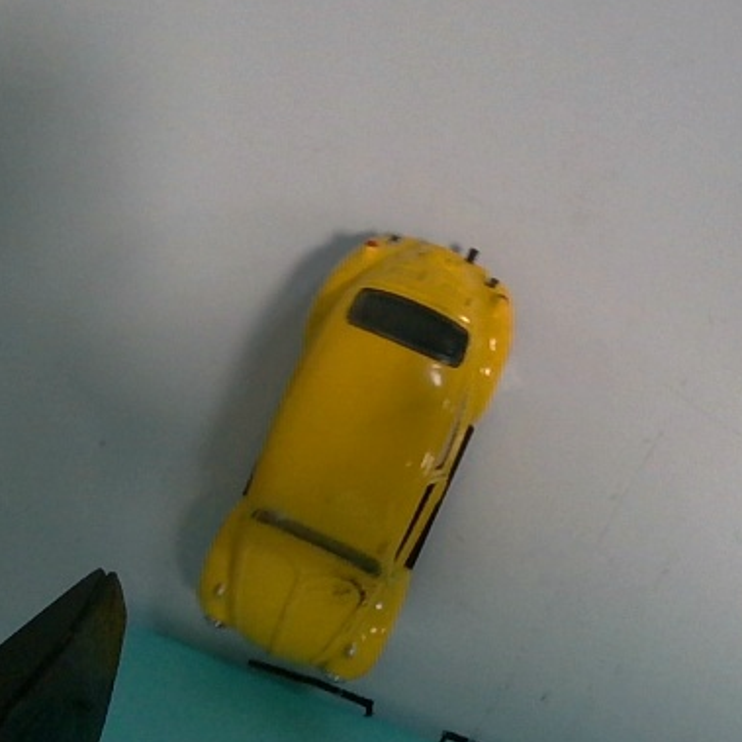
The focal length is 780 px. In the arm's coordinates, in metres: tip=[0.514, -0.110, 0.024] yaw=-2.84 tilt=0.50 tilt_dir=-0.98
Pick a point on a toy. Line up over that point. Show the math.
Toy: at (310, 562)
Going straight down, the gripper lands at: (439, 500)
Error right in the image ~ -0.028 m
Error up in the image ~ -0.014 m
Image right, in the arm's axes = (cos(yaw), sin(yaw)) = (cos(-2.84), sin(-2.84)) = (-0.955, -0.297)
Image up, in the arm's axes = (-sin(yaw), cos(yaw)) = (0.297, -0.955)
Move = error right * image right + error up * image up = -0.028 * (-0.955, -0.297) + (-0.014) * (0.297, -0.955) = (0.023, 0.022) m
Goal = tip + move = (0.514, -0.110) + (0.023, 0.022) = (0.537, -0.088) m
Distance to move = sqrt(0.023**2 + 0.022**2) = 0.032 m
Lined up already (within 0.02 m)? 0.032 >= 0.02, so no
